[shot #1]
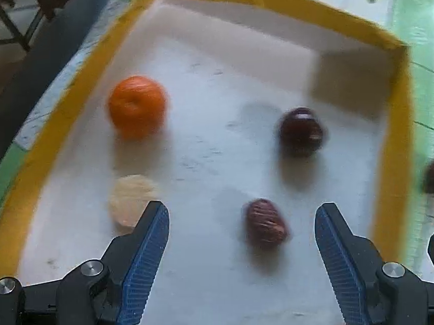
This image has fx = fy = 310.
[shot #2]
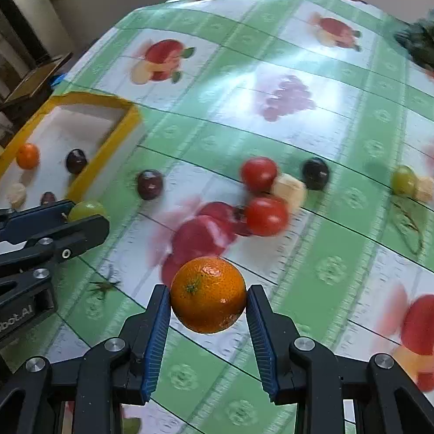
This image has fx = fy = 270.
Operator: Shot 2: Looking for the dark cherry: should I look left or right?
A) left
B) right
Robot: A)
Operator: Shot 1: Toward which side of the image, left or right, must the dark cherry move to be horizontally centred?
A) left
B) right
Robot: A)
